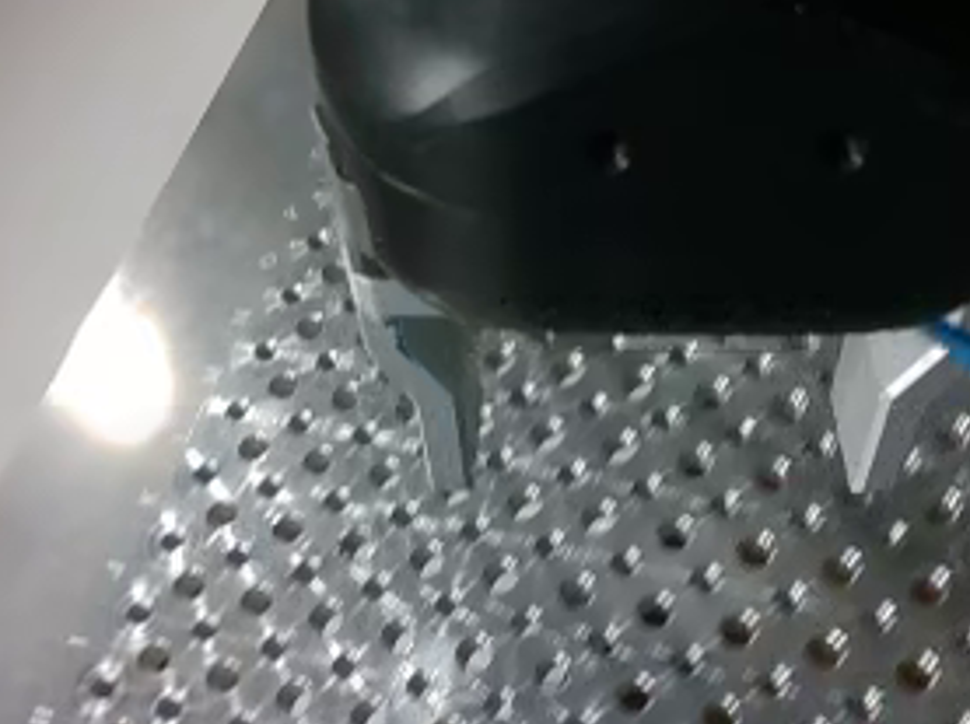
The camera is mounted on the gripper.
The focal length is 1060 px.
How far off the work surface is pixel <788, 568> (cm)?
It's 0.0 centimetres up.
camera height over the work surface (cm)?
The camera is at 24.8 centimetres.
